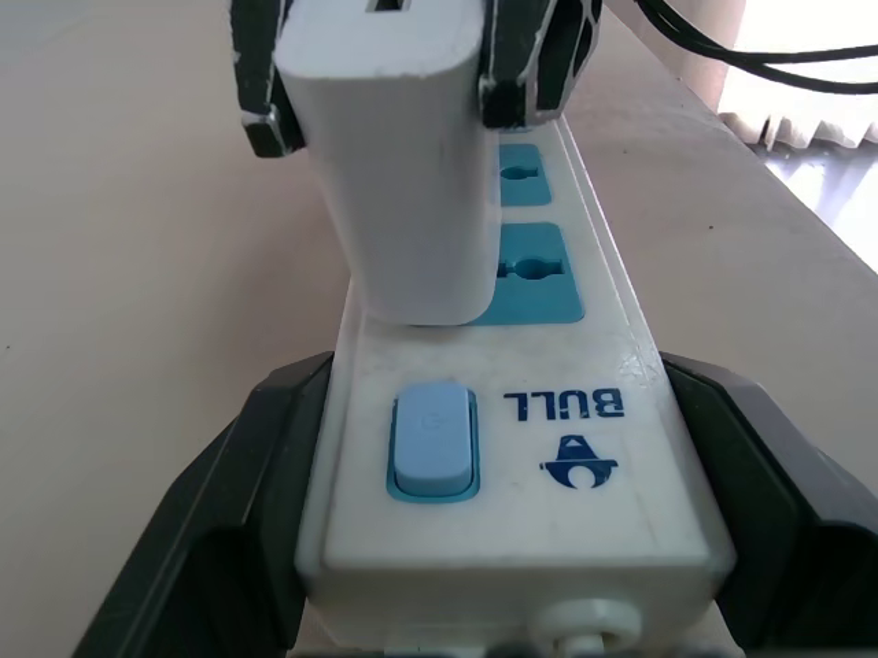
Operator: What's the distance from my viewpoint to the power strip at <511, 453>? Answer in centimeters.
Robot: Roughly 7.8 cm.
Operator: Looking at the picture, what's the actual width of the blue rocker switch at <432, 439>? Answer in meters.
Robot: roughly 0.012 m
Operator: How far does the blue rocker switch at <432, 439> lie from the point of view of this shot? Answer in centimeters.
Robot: About 7.7 cm.
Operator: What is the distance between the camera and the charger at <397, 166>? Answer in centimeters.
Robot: About 6.3 cm from the camera.
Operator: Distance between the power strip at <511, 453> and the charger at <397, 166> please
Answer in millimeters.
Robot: My estimate is 43 mm.
